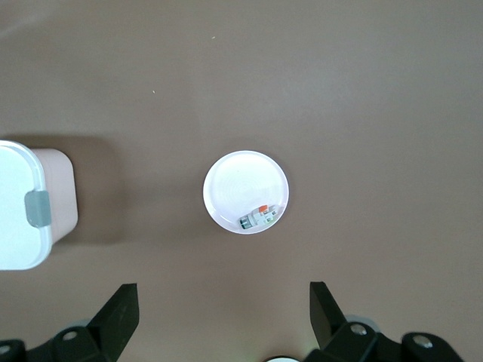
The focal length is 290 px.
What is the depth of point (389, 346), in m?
0.102
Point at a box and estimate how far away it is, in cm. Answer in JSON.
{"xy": [26, 204], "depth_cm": 50.5}
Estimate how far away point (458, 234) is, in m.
0.646
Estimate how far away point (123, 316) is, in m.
0.131
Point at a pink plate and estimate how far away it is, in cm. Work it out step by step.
Position in the image: (247, 192)
Edges: (203, 192), (289, 192)
Apparent size = 289 - 203 = 86 px
True size: about 18.6 cm
Distance = focal length * true size / apparent size = 290 * 18.6 / 86 = 62.7 cm
